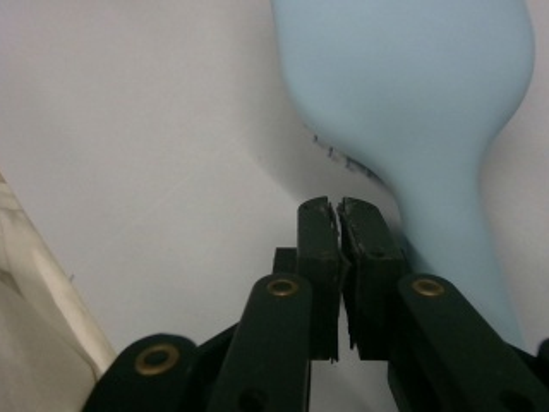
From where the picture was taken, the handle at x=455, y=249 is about 9.0 cm away.
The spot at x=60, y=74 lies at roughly 17.0 cm from the camera.
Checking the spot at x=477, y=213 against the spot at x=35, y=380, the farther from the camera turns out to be the spot at x=35, y=380.
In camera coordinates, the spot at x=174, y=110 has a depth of 15.2 cm.
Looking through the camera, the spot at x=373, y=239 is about 7.6 cm away.
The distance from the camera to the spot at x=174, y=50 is 16.2 cm.
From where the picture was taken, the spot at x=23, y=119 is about 16.6 cm away.
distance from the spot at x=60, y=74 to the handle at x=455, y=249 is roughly 17.4 cm
